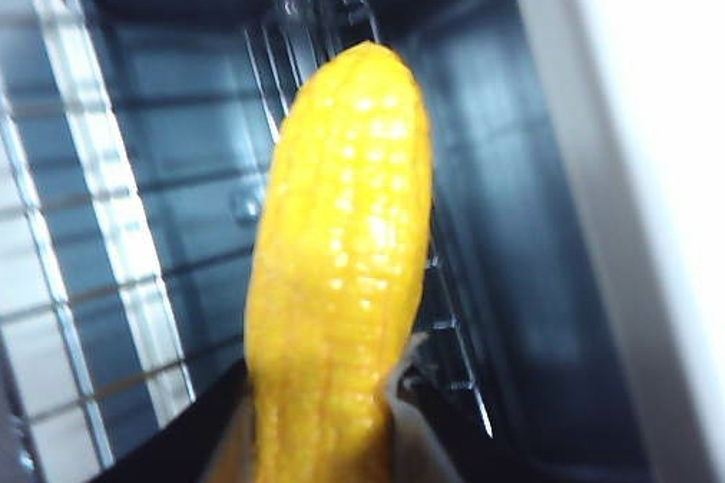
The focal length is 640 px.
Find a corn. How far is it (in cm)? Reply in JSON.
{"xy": [346, 220], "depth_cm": 11.7}
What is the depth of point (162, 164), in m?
0.253
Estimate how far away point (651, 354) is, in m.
0.105
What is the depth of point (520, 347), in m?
0.285
